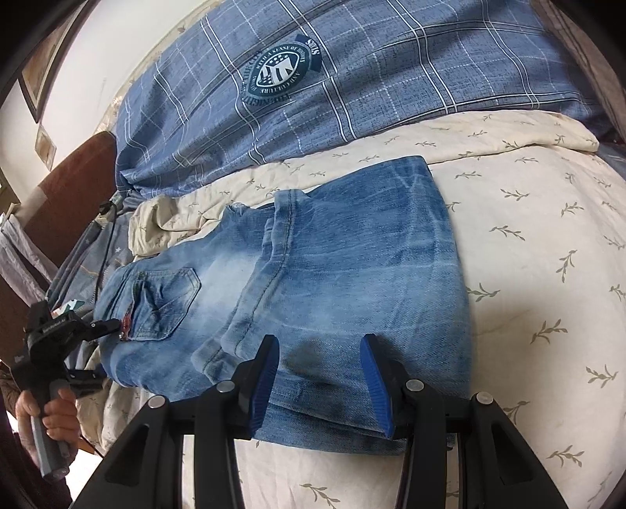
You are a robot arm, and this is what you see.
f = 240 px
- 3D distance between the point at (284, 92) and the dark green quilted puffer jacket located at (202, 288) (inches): No dark green quilted puffer jacket visible
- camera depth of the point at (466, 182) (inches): 6.8
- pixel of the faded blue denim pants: (333, 275)
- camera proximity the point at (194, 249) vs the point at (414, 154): point at (414, 154)
